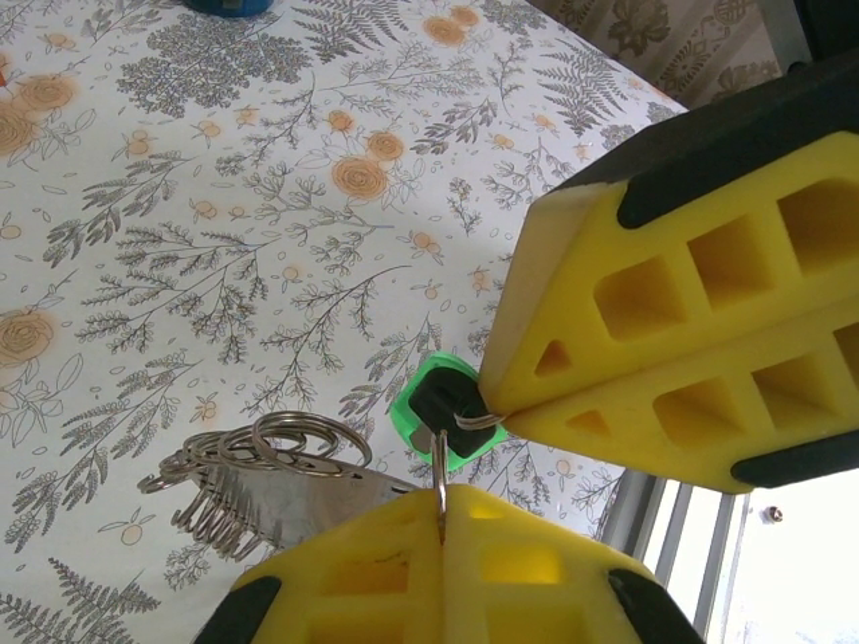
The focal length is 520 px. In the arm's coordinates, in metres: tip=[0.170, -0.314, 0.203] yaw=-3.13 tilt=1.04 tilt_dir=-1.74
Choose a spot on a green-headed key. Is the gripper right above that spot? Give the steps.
Green-headed key: pixel (416, 393)
Going straight down, the gripper lands at: (325, 596)
Offset right in the picture ≈ -0.007 m (measured parallel to the ground, though from here the point appears right of the landing spot)
Offset up in the picture ≈ 0.021 m
Picture right, in the arm's axes = (cos(yaw), sin(yaw)) = (cos(-3.13), sin(-3.13)) = (-1.000, -0.012)
Picture up, in the arm's axes = (-sin(yaw), cos(yaw)) = (0.012, -1.000)
Move = offset right × picture right + offset up × picture up = -0.007 × (-1.000, -0.012) + 0.021 × (0.012, -1.000) = (0.007, -0.021) m
Target = tip + move = (0.170, -0.314) + (0.007, -0.021) = (0.177, -0.335) m
Distance to move = √(0.007² + (-0.021)²) = 0.022 m
Lined up (within 0.02 m)? 0.022 ≥ 0.02, so no
